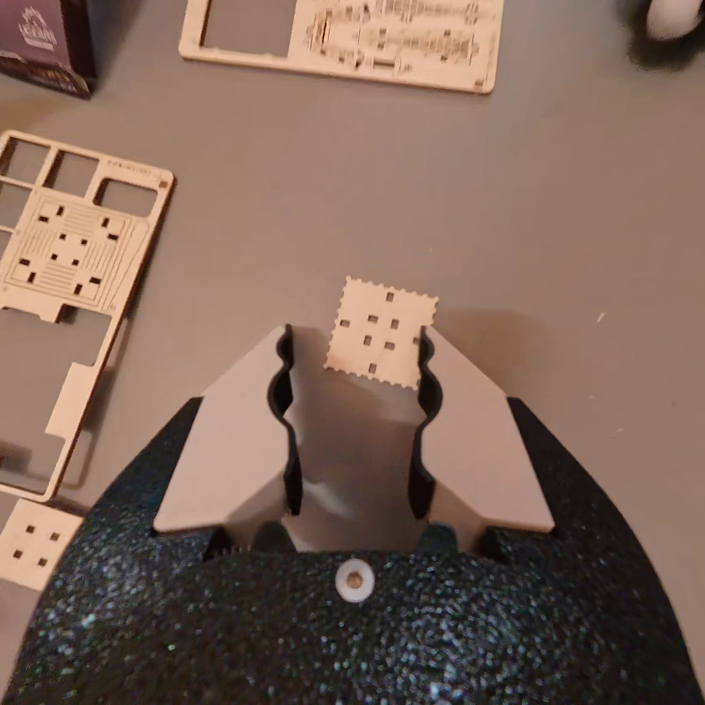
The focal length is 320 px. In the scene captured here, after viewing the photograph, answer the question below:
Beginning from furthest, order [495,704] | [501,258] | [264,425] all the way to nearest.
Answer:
1. [501,258]
2. [264,425]
3. [495,704]

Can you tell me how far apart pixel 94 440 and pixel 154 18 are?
0.736ft

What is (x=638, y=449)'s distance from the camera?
0.15m

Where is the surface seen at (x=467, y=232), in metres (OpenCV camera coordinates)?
(0.058, -0.060, 0.162)

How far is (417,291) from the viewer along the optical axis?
6.27 inches

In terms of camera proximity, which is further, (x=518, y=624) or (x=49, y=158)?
(x=49, y=158)

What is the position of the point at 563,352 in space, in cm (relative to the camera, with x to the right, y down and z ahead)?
(10.3, 0.0, 15.4)

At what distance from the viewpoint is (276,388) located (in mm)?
99

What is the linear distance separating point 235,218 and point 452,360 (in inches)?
5.14

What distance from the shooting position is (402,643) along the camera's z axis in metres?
0.04

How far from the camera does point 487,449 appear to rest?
76 mm

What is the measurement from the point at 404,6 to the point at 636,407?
0.775ft

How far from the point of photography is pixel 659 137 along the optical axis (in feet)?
0.54

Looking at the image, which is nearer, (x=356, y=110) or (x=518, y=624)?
(x=518, y=624)

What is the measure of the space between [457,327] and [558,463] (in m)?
0.09

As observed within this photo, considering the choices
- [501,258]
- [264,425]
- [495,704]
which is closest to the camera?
[495,704]

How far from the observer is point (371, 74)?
0.558 feet

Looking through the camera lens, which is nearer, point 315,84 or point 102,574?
point 102,574

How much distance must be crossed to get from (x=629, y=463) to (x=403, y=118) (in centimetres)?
20.4

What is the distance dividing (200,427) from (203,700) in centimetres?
5.4

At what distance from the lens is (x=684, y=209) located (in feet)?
0.52

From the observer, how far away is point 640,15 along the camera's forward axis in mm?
172

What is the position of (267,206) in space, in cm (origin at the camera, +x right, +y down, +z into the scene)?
(-4.3, -7.4, 16.6)
